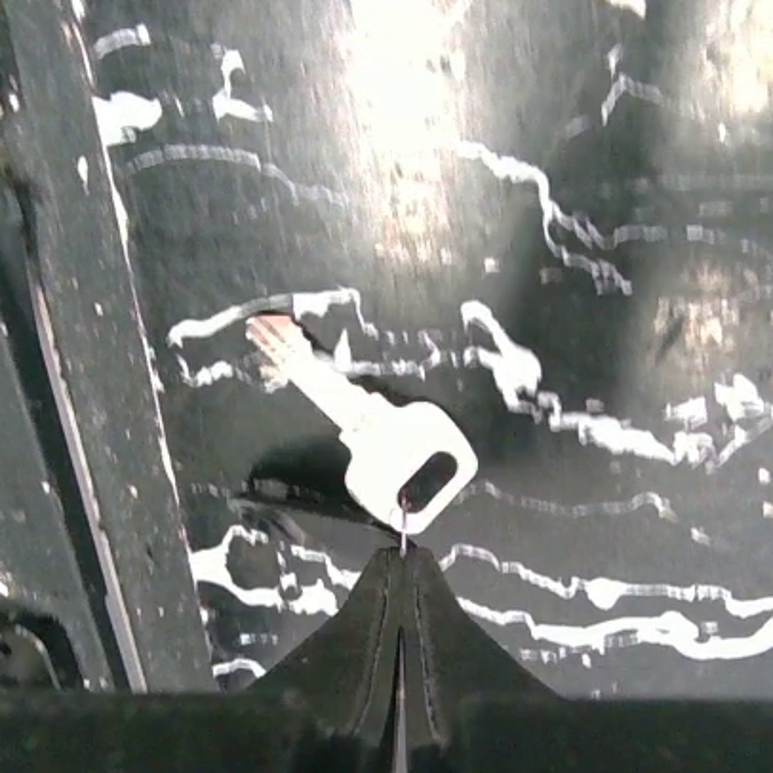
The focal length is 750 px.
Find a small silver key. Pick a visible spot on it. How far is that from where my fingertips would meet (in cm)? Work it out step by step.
Where the fingertips would meet: pixel (402, 562), depth ≈ 14.9 cm
Small silver key: pixel (391, 440), depth ≈ 15.5 cm
Forward = object depth - fingertip depth = 15.5 - 14.9 = 0.6 cm
Right of the fingertips ≈ -0.2 cm
Down from the fingertips ≈ -2.4 cm
Total distance = sqrt(forward^2 + right^2 + down^2) = sqrt(0.6^2 + (-0.2)^2 + (-2.4)^2) = 2.5 cm
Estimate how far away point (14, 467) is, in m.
0.19
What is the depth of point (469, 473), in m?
0.16
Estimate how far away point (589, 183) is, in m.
0.12
